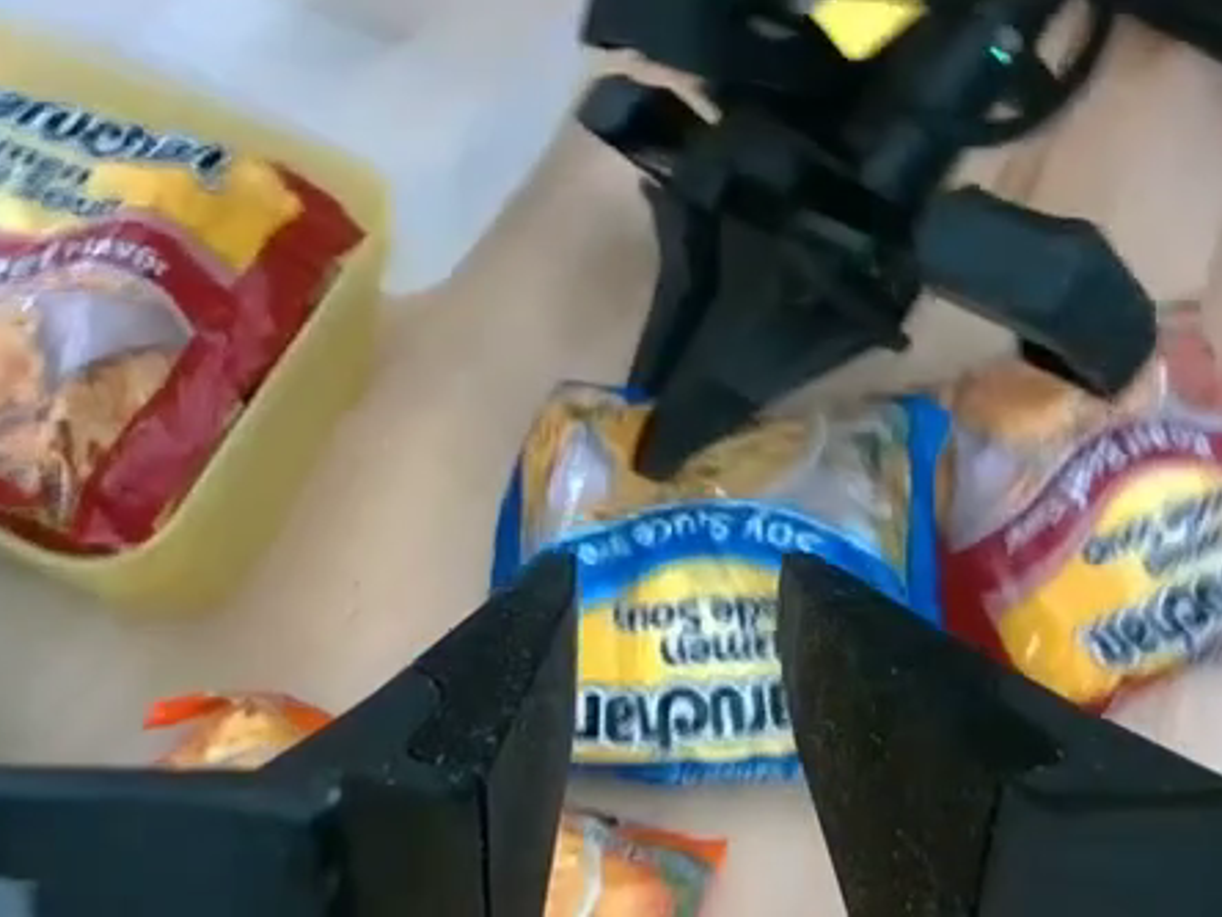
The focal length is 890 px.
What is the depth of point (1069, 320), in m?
0.177
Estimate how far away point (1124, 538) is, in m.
0.270
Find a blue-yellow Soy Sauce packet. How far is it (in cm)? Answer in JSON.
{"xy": [813, 486], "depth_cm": 26.1}
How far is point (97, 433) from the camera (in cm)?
19.6
